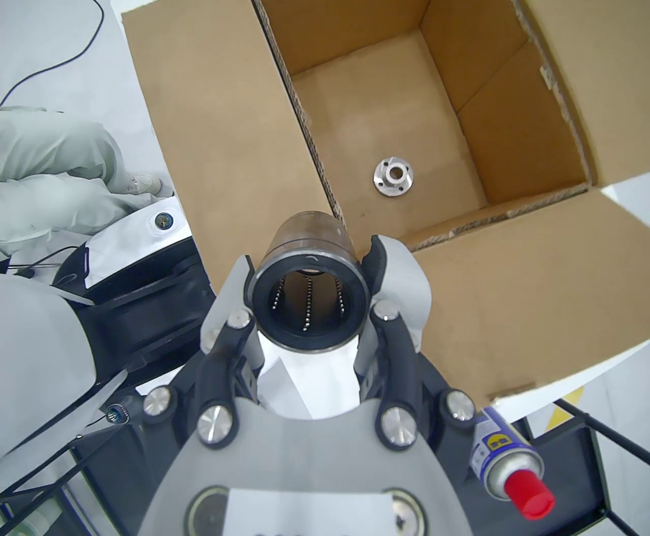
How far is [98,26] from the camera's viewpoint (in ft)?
3.369

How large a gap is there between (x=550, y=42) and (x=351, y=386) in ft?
1.558

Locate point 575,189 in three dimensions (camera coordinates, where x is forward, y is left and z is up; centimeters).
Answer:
(19.9, -23.5, 6.5)

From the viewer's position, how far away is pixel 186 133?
0.201m

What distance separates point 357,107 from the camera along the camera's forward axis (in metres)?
0.352

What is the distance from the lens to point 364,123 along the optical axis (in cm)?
35.3

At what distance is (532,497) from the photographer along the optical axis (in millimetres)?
182

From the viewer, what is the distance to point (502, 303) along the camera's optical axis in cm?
19.6

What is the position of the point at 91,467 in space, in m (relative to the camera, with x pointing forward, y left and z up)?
(0.977, 1.022, -0.938)

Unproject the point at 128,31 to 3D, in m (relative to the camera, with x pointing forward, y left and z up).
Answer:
(0.197, 0.172, 0.210)

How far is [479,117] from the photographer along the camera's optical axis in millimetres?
296

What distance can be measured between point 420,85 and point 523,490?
493 millimetres

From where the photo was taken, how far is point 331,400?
39.3cm

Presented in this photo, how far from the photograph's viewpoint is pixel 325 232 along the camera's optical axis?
110 mm

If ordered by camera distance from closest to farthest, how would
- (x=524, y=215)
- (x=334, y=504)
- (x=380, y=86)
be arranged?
1. (x=334, y=504)
2. (x=524, y=215)
3. (x=380, y=86)

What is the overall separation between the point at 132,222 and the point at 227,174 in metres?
0.618

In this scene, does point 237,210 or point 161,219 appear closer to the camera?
point 237,210

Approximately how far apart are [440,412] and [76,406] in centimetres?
45.5

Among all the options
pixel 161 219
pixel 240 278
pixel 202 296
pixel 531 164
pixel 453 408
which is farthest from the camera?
pixel 202 296

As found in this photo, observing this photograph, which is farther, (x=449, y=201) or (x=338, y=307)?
(x=449, y=201)

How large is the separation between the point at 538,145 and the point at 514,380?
0.767 feet

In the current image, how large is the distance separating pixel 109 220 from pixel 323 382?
72.7 centimetres

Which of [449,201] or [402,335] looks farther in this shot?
[449,201]
